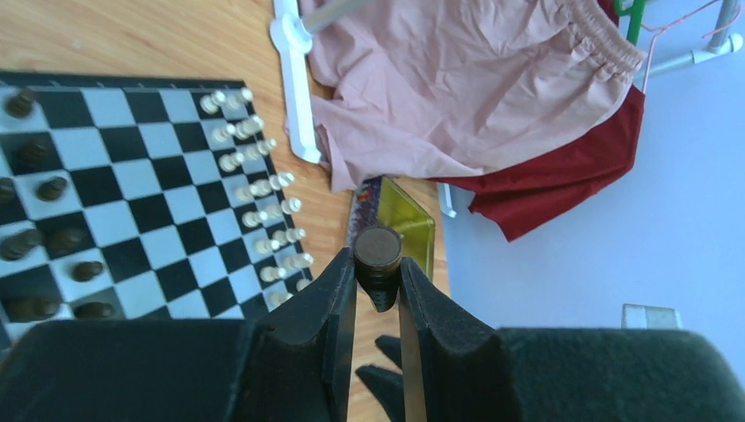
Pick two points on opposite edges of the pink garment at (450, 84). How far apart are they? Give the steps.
Real size ≈ 42.5 cm
Opposite edges: (313, 99), (640, 64)
Size in the image = √((640 − 313)² + (99 − 64)²) = 329 px
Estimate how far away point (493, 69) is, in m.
0.536
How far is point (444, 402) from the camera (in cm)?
4.9
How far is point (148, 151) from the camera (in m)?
0.339
